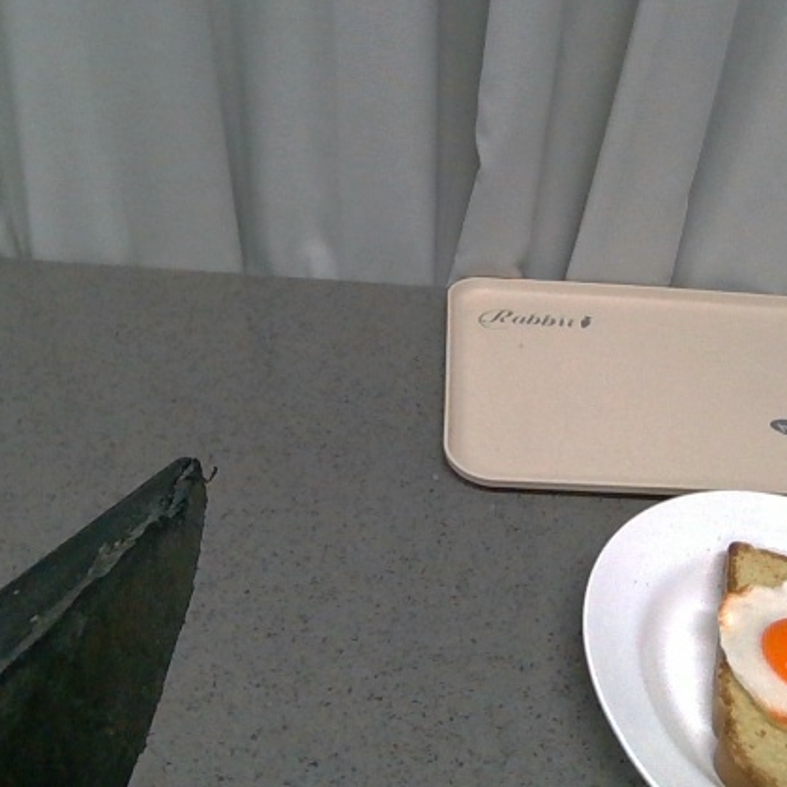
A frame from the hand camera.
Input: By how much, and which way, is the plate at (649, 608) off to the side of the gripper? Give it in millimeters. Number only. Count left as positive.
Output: -103
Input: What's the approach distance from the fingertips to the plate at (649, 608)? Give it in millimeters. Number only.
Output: 198
